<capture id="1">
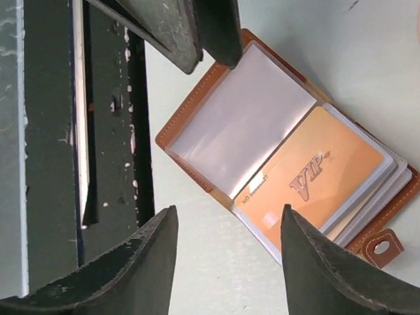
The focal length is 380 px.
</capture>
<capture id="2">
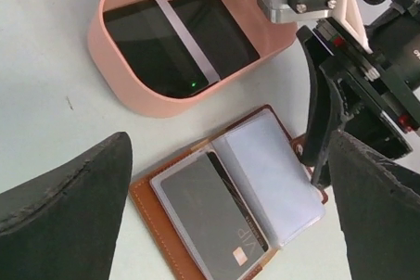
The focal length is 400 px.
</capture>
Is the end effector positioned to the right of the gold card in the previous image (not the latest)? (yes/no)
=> no
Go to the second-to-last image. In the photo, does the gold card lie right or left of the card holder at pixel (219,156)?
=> right
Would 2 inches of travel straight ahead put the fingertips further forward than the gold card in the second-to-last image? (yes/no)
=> no
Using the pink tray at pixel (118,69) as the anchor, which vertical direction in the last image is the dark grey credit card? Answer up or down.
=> down
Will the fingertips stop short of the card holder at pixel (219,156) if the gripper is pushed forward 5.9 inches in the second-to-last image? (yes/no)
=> no
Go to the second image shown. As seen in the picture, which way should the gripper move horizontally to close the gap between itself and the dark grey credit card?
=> left
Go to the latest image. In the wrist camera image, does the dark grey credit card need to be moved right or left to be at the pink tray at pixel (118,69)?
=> left
